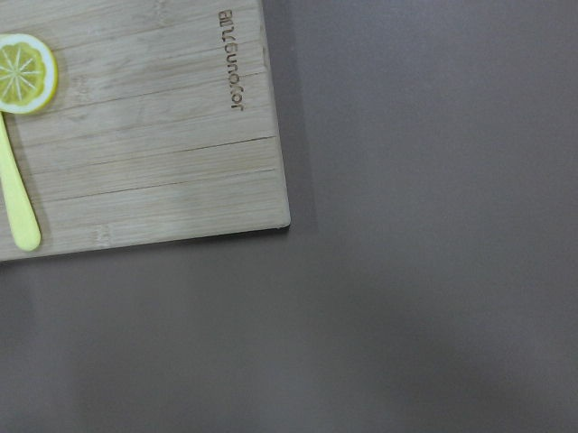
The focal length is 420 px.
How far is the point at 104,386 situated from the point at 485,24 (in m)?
0.398

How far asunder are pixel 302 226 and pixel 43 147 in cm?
20.9

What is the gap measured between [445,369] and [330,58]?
0.237 m

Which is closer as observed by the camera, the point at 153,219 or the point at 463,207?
the point at 463,207

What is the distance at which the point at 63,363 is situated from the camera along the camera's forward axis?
35.1 centimetres

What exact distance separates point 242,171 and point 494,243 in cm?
18.1

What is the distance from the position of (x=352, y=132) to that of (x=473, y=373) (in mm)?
192

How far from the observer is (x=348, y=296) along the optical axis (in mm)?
306

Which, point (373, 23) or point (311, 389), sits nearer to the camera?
point (373, 23)

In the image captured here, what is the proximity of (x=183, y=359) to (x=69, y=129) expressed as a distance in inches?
7.83

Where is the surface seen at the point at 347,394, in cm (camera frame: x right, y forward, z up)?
(4.3, 31.1, -13.4)

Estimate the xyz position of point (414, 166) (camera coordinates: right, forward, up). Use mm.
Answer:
(87, 292, 34)

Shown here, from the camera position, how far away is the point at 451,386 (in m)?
0.298

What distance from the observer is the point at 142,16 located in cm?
30.1

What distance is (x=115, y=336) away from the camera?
34.1 cm

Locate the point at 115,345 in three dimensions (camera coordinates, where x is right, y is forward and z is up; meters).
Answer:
(-0.143, 0.341, -0.107)

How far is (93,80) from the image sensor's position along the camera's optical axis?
310 millimetres

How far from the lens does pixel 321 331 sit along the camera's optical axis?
0.311 m

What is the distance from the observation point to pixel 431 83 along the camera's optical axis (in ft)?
0.941

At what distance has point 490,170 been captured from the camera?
28.4 centimetres
